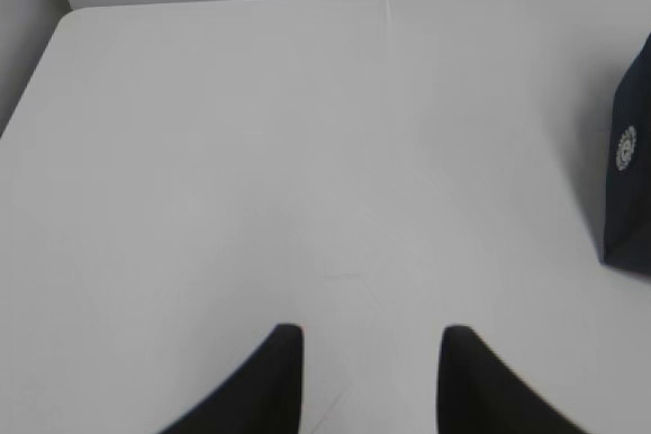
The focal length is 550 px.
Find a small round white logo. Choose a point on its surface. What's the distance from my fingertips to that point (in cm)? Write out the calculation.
Where the fingertips would meet: at (372, 366), depth ≈ 12.0 cm
Small round white logo: at (626, 148), depth ≈ 41.8 cm
Forward = object depth - fingertip depth = 41.8 - 12.0 = 29.8 cm
Right of the fingertips ≈ 19.8 cm
Down from the fingertips ≈ -7.6 cm
Distance = sqrt(forward^2 + right^2 + down^2) = sqrt(29.8^2 + 19.8^2 + (-7.6)^2) = 36.6 cm
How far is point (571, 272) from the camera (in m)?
0.413
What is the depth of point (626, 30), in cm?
63.7
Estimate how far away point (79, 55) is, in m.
0.605
